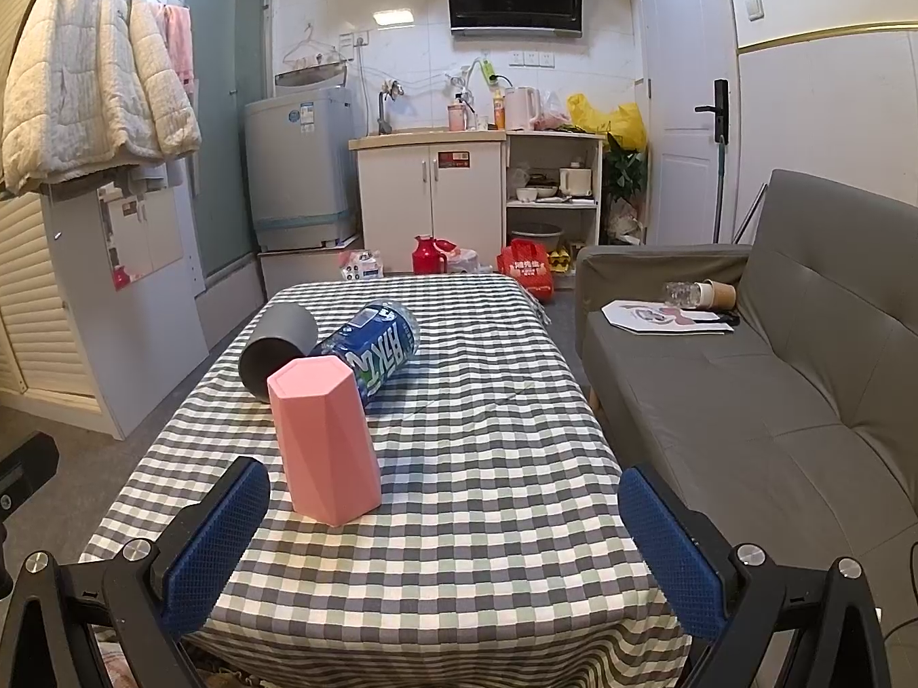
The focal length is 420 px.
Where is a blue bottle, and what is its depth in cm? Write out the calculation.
Location: (376, 342)
Opposite edges: (348, 323), (398, 369)
Span in the image = sqrt((398 - 348)**2 + (369 - 323)**2) = 68 px
True span ~ 6.1 cm
Depth = focal length * true span / span in the image = 420 * 6.1 / 68 = 37.7 cm
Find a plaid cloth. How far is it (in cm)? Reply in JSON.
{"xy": [497, 579], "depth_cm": 21.0}
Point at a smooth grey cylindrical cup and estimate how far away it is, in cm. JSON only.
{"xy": [285, 334], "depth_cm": 36.2}
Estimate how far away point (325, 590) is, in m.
0.20
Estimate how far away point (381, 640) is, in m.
0.18
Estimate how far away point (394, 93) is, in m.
2.02
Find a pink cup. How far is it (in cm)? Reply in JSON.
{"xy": [328, 453], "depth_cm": 23.0}
